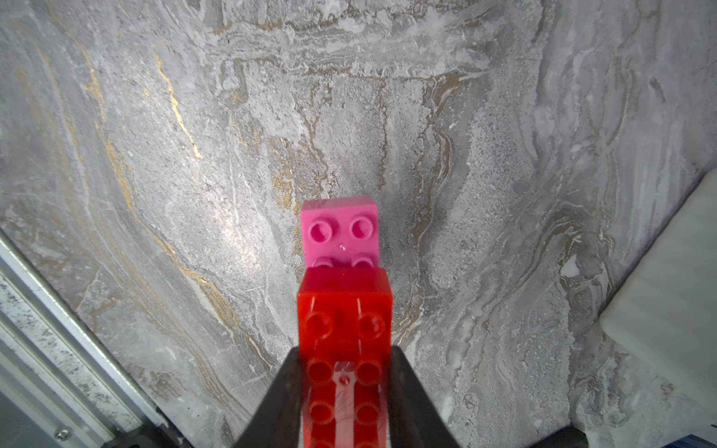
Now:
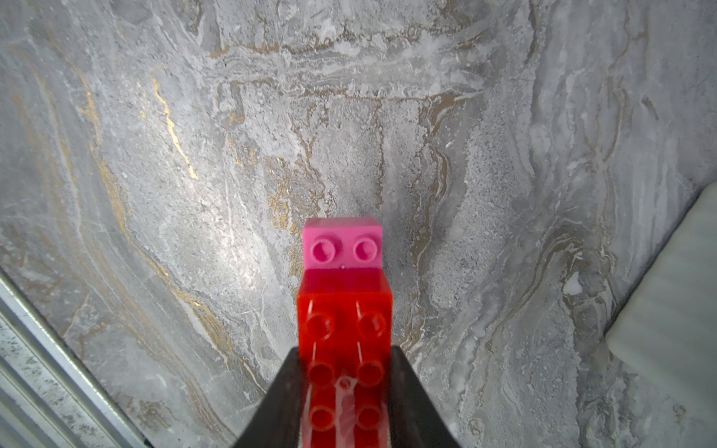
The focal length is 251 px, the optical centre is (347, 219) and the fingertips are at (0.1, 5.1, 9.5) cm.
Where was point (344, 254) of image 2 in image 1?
[341, 234]
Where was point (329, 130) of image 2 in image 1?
[332, 109]
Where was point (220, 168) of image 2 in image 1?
[224, 148]
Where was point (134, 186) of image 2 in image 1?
[140, 164]
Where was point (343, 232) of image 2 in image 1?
[339, 212]
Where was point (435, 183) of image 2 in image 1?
[437, 165]
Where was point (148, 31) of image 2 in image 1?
[150, 6]
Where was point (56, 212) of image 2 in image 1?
[64, 190]
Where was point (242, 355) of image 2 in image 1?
[247, 331]
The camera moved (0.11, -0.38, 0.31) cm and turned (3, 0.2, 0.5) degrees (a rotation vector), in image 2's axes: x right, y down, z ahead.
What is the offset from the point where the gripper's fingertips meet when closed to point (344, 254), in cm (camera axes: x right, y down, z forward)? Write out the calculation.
Same point in image 1: (341, 234)
Lens distortion: small, but non-square pixels can throw off triangulation
Depth: about 9.3 cm
Right of the camera = (x - centre x) * depth / focal length = (344 - 347) * 9.3 / 251 = -0.1 cm
Down from the camera = (y - centre y) * depth / focal length = (254 - 219) * 9.3 / 251 = 1.3 cm
From the fingertips = (right, down, depth) - fingertips = (-0.1, 1.3, 9.3) - (0.1, 5.1, 9.5) = (-0.2, -3.8, -0.2) cm
Between the fingers? no
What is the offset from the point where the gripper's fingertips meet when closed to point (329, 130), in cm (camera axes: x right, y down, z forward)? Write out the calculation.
Same point in image 1: (332, 109)
Lens distortion: small
Corrected for the turn = (332, 109) rotated by (-3, -0.2, -0.5) degrees = (331, 124)
Disparity in y = 124 - 130 = -6 px, too small to triangulate
Depth: about 17.8 cm
Right of the camera: about -1.3 cm
Down from the camera: about -5.9 cm
From the fingertips = (right, down, depth) - fingertips = (-1.3, -5.9, 17.8) - (0.1, 5.1, 9.5) = (-1.4, -11.0, 8.3) cm
Between the fingers? no
